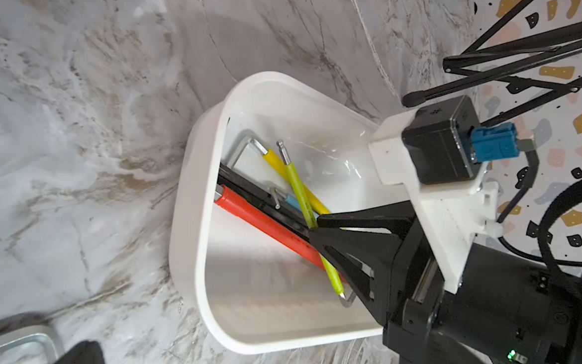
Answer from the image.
- camera range to the green key near (309,212): 29 cm
- Euclidean distance the box near (191,248) to point (26,122): 11 cm
- the box near (191,248) z distance from camera: 18 cm
- depth of point (26,30): 17 cm
- point (171,136) vs point (438,283) closest: Point (438,283)
